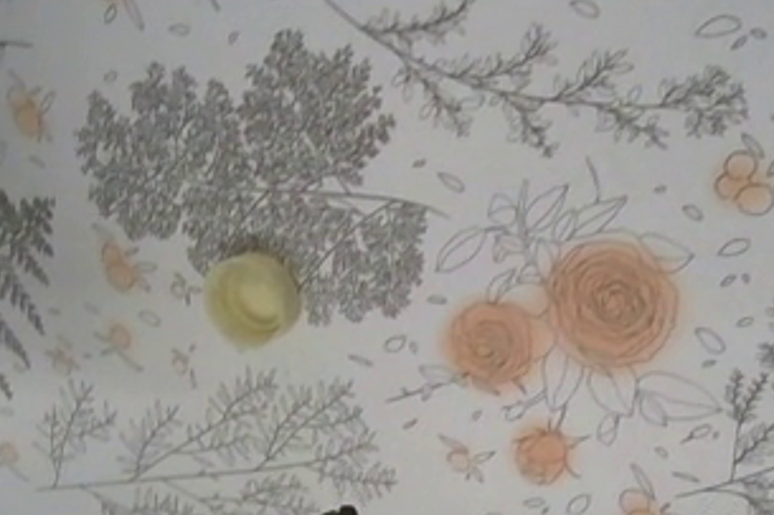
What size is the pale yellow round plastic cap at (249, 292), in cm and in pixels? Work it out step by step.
Physical span ≈ 3.0 cm
Endpoints: (232, 257), (273, 339)
Span in the image = sqrt((273 - 232)^2 + (339 - 257)^2) = 92 px
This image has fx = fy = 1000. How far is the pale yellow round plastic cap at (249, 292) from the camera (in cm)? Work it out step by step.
Depth = focal length * physical span / span in the image = 1000 * 3.0 / 92 = 32.6 cm
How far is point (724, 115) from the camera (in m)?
0.26
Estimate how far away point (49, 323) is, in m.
0.37
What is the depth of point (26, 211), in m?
0.35
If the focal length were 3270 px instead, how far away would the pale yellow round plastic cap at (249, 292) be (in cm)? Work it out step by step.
Depth = focal length * physical span / span in the image = 3270 * 3.0 / 92 = 106.6 cm
